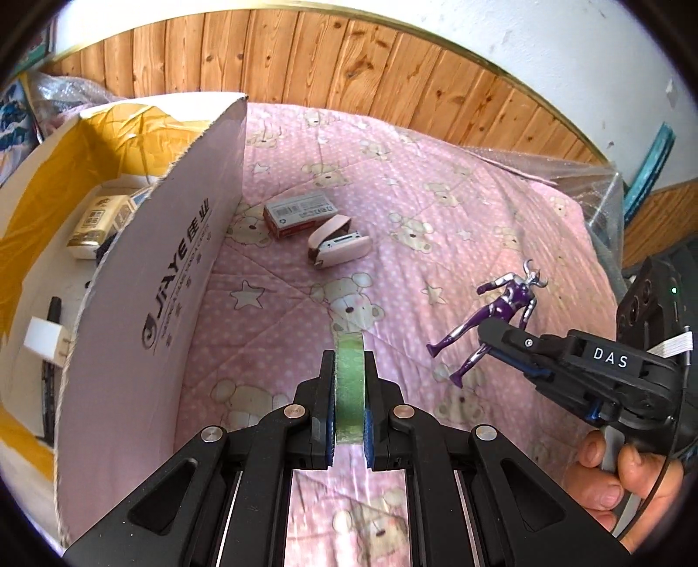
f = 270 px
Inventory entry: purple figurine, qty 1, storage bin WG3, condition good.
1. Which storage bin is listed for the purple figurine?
The purple figurine is listed in storage bin WG3.
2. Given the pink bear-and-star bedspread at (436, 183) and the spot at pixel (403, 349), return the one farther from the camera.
The pink bear-and-star bedspread at (436, 183)
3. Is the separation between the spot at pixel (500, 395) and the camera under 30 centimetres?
Yes
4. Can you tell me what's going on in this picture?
A black gripper points down at a pink patterned bedspread holding a small box, a pink stapler-like object and a purple figurine, with a large open carton on the left and a hand holding a device on the right.
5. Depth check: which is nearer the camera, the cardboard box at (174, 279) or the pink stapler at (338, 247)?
The cardboard box
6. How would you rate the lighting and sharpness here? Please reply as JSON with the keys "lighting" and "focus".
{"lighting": "bright and fairly even", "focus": "mostly sharp"}
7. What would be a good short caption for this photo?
A gripper's view of small items scattered on a pink bedspread.
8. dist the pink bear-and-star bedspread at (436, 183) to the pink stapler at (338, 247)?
24.9 centimetres
